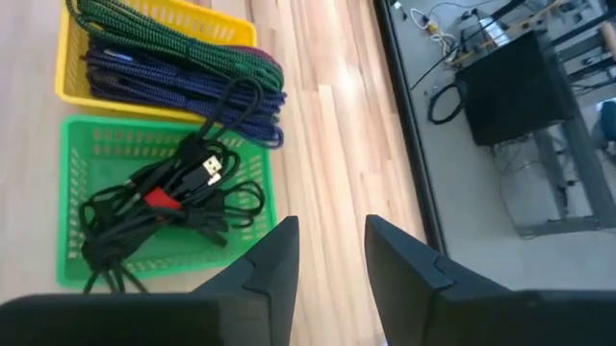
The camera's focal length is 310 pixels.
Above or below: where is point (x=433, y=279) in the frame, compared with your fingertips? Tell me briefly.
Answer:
Point (x=433, y=279) appears below the fingertips in the frame.
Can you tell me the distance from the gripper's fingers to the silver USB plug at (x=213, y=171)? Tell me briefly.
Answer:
Around 6.9 inches, I'd say.
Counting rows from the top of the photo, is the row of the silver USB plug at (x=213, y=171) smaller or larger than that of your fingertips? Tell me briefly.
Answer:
The row number is smaller for the silver USB plug at (x=213, y=171).
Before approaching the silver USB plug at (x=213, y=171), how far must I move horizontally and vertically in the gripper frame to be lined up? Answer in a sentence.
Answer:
Shift 3.4 inches to the left and 1.3 inches down.
